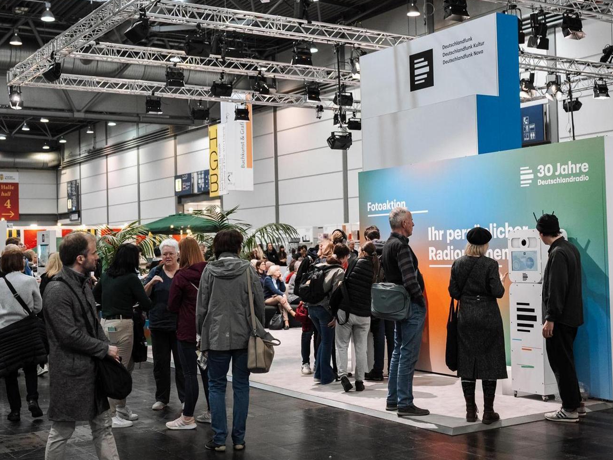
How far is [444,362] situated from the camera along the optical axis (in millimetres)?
7567

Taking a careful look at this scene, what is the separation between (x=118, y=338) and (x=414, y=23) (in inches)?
486

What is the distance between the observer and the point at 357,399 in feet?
21.7

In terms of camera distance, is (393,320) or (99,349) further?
(393,320)

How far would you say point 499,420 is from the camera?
5.52 m

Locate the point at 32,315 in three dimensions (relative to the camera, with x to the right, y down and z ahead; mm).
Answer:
(-2084, 648, 6024)

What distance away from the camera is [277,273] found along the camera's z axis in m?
12.5

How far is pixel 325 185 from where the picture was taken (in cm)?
1945

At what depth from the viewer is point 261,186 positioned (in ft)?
72.9

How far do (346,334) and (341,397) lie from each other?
56cm

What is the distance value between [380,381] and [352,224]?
35.1 feet

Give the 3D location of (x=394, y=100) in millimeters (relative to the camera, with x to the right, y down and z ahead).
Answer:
(996, -1462, 8755)

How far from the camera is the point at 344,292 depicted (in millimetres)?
6639

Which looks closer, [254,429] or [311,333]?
[254,429]

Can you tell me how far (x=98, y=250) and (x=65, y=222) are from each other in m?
25.0

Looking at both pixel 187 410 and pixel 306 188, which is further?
pixel 306 188

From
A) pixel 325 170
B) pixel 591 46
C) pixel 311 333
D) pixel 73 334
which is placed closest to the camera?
pixel 73 334

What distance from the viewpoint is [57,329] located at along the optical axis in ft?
12.6

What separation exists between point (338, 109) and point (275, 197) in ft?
17.4

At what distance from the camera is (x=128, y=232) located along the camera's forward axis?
11374mm

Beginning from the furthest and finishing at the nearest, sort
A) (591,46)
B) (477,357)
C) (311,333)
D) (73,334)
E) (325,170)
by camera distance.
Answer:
(325,170)
(591,46)
(311,333)
(477,357)
(73,334)

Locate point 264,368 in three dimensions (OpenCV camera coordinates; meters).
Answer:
(-0.26, 0.87, 4.90)

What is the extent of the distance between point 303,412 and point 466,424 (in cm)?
142
